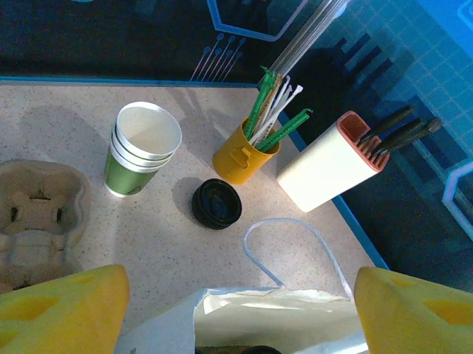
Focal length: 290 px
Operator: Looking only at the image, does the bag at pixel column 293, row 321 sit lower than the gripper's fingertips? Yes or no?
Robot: Yes.
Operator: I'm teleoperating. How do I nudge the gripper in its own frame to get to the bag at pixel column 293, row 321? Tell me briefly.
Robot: It's 5.7cm right, 20.4cm down and 13.6cm forward in the gripper's frame.
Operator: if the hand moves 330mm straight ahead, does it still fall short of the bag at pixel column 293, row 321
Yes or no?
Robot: No.
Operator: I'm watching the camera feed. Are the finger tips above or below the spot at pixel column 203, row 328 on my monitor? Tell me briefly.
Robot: In the image, the finger tips are above the spot at pixel column 203, row 328.
